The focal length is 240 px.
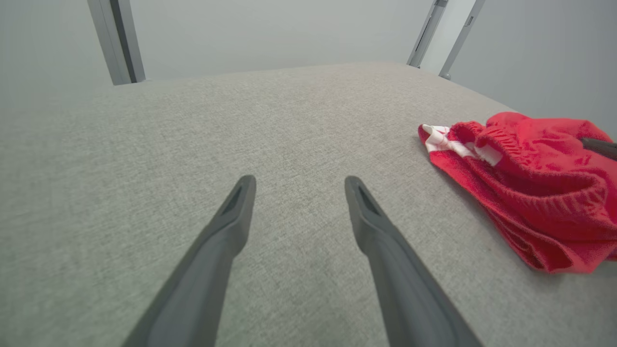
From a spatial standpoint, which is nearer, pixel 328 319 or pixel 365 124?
pixel 328 319

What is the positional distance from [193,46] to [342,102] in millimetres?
448

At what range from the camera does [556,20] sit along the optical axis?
0.623 metres

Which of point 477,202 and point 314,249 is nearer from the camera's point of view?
point 314,249

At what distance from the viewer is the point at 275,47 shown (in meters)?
0.645

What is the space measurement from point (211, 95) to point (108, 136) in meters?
0.099

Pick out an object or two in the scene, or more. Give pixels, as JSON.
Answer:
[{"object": "garment", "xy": [534, 182]}]

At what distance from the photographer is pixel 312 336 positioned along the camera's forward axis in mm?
97

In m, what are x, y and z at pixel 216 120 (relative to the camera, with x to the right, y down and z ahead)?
(-0.078, -0.040, 0.202)

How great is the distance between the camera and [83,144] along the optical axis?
15.9 cm

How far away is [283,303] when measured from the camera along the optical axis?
0.343 feet

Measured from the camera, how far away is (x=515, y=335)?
0.115 metres

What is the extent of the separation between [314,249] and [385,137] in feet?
0.458

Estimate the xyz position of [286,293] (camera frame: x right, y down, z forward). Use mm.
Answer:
(-10, 58, 108)

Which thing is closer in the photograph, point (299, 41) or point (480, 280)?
point (480, 280)

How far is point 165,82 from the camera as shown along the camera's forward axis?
0.817ft

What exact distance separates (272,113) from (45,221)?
0.552ft

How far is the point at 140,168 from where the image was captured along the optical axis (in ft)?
0.486
